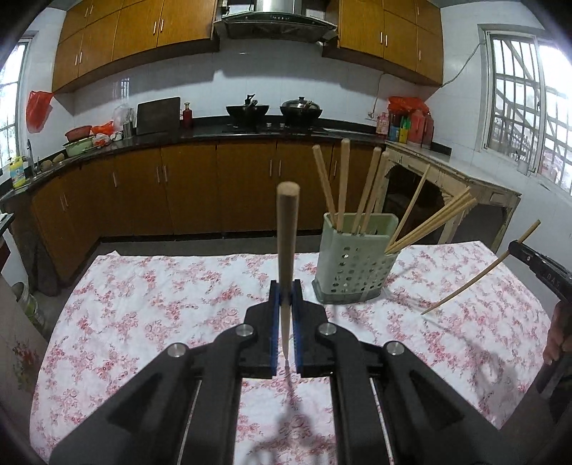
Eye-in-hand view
How far back from the lens is point (346, 73), in meters? Digits only. 1.55
Say the depth of point (466, 297). Answer in meters. Digits only. 0.37
What is the distance between point (346, 73) and point (154, 108), measured point to point, in meters? Digits only. 1.73
Need to know the nearer one: point (251, 314) or point (256, 134). point (251, 314)
camera to point (131, 260) distance pls
Answer in meters. Digits only. 0.40
I'd like the distance from the camera to point (154, 108). Answer in meters. Digits only. 1.41
What's the distance to point (433, 107) from the camera position, in meters? Digits only. 1.55
